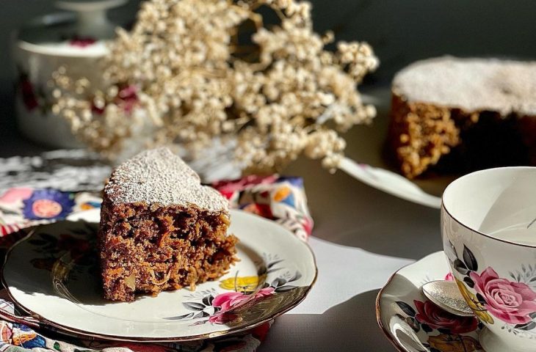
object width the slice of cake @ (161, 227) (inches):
2.9
